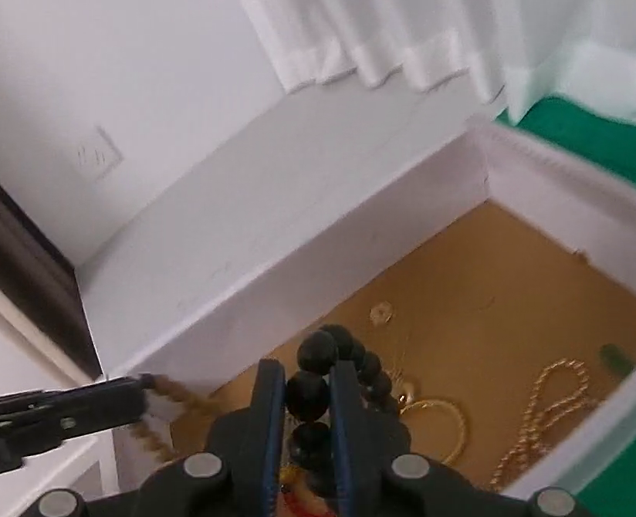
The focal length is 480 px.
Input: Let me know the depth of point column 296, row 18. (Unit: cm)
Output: 84.8
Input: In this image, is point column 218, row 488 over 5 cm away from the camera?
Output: Yes.
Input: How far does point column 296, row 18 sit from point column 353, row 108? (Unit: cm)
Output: 22.4
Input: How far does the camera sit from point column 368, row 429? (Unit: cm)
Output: 9.6
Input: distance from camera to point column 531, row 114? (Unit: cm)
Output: 56.7
